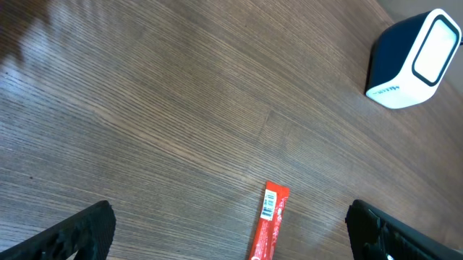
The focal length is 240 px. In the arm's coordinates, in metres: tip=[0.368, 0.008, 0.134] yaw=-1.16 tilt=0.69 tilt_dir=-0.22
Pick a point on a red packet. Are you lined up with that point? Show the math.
Red packet: at (277, 192)
Where the gripper would land if it went straight down: (163, 176)
Error right in the image: about 0.135 m
Error up in the image: about -0.025 m
Image right, in the arm's axes = (cos(yaw), sin(yaw)) = (cos(-1.16), sin(-1.16)) = (0.399, -0.917)
Image up, in the arm's axes = (-sin(yaw), cos(yaw)) = (0.917, 0.399)
Move = error right * image right + error up * image up = 0.135 * (0.399, -0.917) + (-0.025) * (0.917, 0.399) = (0.031, -0.134) m
Target = tip + move = (0.368, 0.008) + (0.031, -0.134) = (0.399, -0.126) m
Length of the move = sqrt(0.031^2 + (-0.134)^2) = 0.138 m
Lined up (within 0.02 m)? 0.138 >= 0.02, so no
